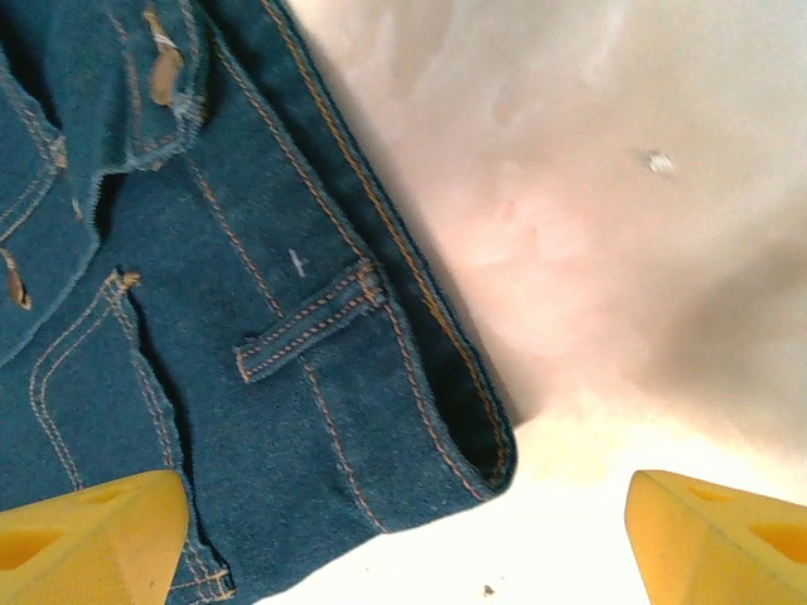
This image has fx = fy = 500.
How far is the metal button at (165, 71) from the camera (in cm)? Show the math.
Real span ≈ 1.6 cm
Edge pixels: (156, 103), (172, 48)
Span in the image = √((172 − 156)² + (103 − 48)²) = 57 px
Distance = focal length × real span ÷ span in the image = 500 × 1.6 ÷ 57 = 14.0 cm
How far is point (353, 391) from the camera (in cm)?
13.9
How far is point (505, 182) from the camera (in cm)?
12.0
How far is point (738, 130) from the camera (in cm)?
9.5
